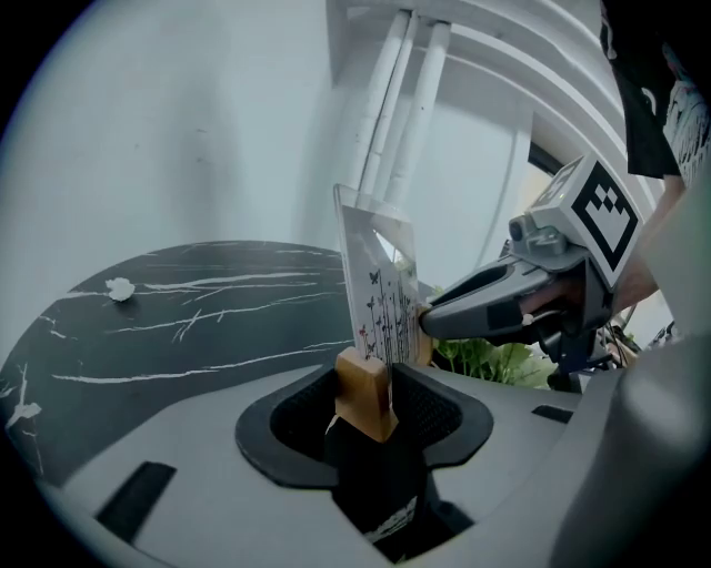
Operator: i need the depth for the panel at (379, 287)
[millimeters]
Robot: That's 101 millimeters.
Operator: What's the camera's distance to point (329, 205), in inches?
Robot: It's about 31.5 inches away.
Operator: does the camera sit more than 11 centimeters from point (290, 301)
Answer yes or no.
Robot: yes
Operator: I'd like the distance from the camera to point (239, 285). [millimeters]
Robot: 224 millimeters, roughly.
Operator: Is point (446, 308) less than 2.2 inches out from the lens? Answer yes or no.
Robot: no
